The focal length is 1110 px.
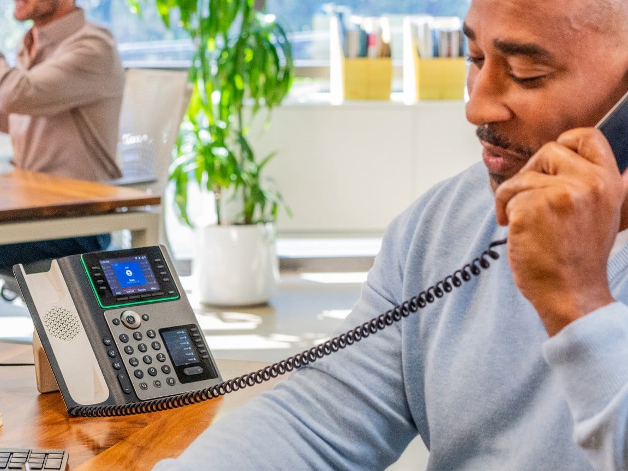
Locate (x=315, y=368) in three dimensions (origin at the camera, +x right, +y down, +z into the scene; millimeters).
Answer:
(1, 147, 1224)

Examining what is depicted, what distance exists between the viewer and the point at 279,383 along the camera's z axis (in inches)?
48.4

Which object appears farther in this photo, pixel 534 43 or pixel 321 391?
pixel 321 391

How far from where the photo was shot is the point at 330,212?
5077 mm

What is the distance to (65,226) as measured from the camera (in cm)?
269

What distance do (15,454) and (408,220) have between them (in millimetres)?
509

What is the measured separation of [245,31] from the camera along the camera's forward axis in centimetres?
444

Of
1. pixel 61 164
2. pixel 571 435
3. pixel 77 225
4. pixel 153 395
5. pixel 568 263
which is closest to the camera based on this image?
pixel 568 263

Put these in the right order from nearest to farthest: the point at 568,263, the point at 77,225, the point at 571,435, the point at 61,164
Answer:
1. the point at 568,263
2. the point at 571,435
3. the point at 77,225
4. the point at 61,164

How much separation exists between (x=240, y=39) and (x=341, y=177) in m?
0.92

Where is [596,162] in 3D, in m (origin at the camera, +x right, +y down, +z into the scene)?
(0.23, -0.06, 0.91)

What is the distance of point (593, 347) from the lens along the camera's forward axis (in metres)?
0.86

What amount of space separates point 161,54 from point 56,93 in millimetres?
2025

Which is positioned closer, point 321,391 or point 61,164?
point 321,391

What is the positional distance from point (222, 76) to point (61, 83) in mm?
920

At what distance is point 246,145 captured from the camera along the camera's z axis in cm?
455

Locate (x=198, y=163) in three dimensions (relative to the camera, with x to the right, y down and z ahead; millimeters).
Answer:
(-474, -295, 4529)

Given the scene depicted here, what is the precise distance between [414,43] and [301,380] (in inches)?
159

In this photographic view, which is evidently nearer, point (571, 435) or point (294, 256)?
point (571, 435)

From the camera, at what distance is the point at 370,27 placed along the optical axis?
5151 mm

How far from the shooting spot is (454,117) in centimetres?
498

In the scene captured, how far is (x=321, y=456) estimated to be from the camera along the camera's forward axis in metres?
1.16

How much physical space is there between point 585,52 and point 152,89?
3008mm
